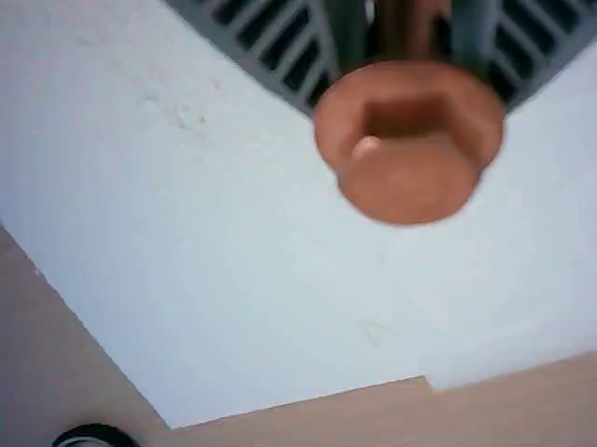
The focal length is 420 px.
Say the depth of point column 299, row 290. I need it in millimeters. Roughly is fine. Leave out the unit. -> 264
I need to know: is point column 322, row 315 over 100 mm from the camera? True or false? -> true
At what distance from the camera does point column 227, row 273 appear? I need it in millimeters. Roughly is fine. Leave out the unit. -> 260
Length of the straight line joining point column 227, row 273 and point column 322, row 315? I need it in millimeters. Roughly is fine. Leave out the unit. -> 65
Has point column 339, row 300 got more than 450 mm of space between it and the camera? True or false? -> false
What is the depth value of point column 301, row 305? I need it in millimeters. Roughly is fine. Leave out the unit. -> 265
